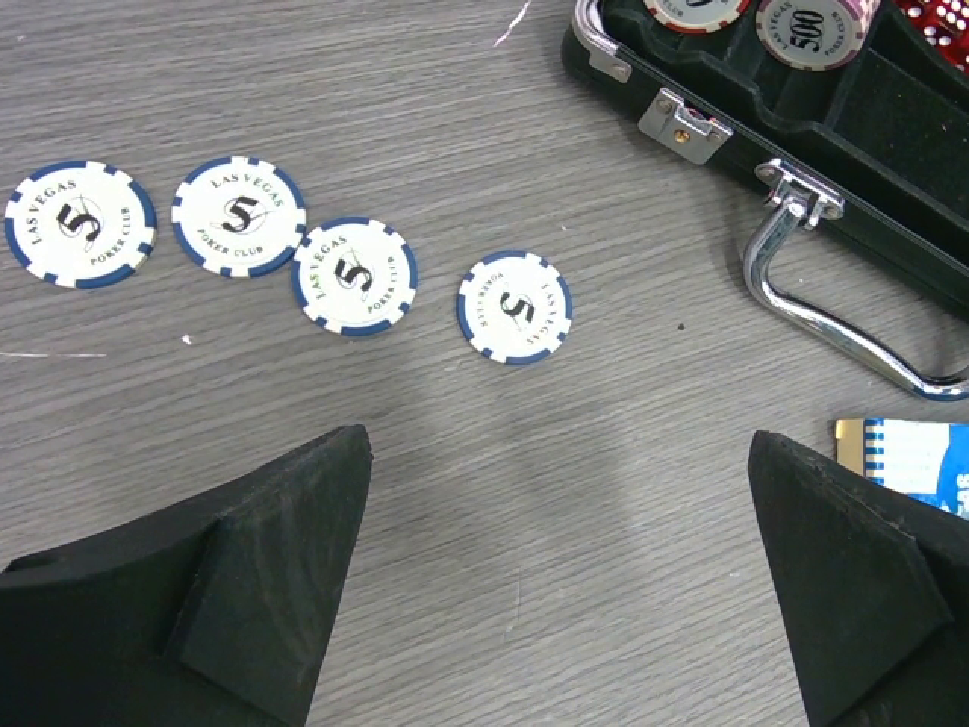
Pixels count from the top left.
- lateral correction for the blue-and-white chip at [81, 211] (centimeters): 14.6 to the left
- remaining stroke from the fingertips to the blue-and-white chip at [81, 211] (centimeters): 8.1
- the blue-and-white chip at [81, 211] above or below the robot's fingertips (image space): above
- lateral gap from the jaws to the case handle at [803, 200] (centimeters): 8.5 to the right
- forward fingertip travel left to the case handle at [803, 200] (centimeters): 10.8
